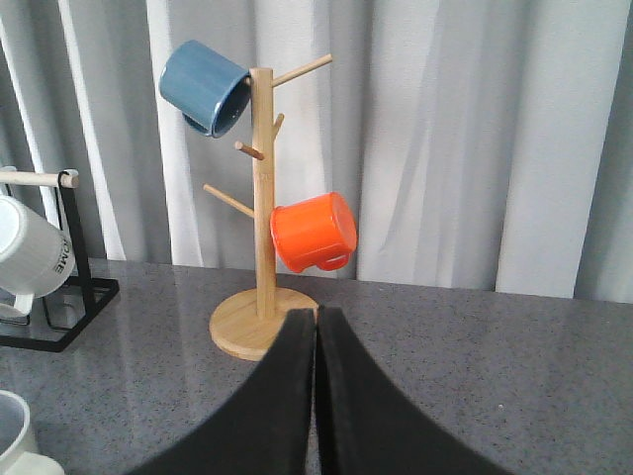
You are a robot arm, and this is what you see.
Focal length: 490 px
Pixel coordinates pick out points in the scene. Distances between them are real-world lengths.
The distance of the spot at <631, 72> from the spot at <54, 97> is about 70.1 centimeters.
The distance of the spot at <341, 231> from the spot at <219, 156> is about 26.0 centimeters.
The distance of the spot at <509, 429> from the spot at <622, 46> is about 38.8 centimeters.
